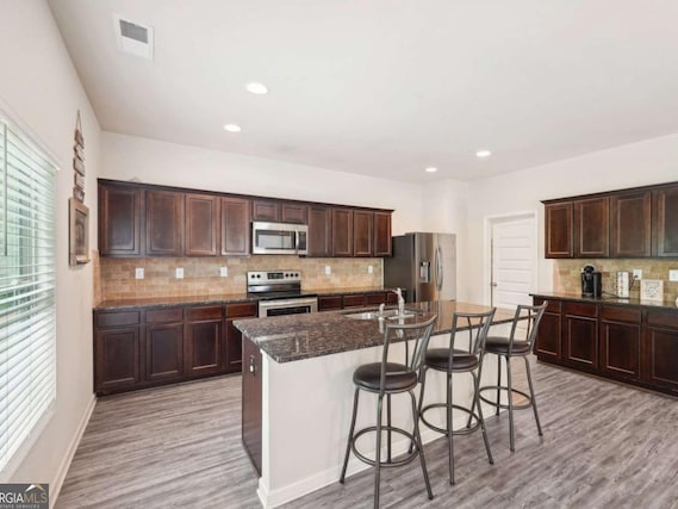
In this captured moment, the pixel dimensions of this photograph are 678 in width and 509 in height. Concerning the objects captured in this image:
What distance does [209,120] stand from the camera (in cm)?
356

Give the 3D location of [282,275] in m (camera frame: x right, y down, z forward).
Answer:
(-0.78, 0.30, 4.88)

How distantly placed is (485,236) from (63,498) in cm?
581

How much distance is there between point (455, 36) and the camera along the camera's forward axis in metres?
2.11

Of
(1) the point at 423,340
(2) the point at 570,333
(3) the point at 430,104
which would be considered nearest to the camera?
(1) the point at 423,340

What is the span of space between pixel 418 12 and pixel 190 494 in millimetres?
3090

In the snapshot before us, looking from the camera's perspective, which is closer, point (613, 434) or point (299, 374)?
point (299, 374)

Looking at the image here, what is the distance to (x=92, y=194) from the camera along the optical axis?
136 inches

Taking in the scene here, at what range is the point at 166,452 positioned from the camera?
2.51 metres

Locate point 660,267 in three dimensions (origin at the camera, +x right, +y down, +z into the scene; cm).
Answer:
(372, 15, 380)

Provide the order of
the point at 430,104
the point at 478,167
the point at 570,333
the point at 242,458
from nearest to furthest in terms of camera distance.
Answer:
the point at 242,458 < the point at 430,104 < the point at 570,333 < the point at 478,167

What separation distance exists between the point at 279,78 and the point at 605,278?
14.8 ft

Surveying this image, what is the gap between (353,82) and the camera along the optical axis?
2.71 meters

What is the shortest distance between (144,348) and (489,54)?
403 centimetres

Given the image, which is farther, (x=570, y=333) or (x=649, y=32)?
(x=570, y=333)

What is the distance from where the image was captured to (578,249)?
13.9ft

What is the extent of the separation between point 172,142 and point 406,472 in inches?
168

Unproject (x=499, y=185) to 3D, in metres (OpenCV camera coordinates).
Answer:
(2.69, -1.15, 5.60)

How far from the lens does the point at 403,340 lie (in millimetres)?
2175

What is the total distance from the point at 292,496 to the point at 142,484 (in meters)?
0.95

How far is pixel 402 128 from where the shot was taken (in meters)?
3.64

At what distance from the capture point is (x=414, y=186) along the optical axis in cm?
641
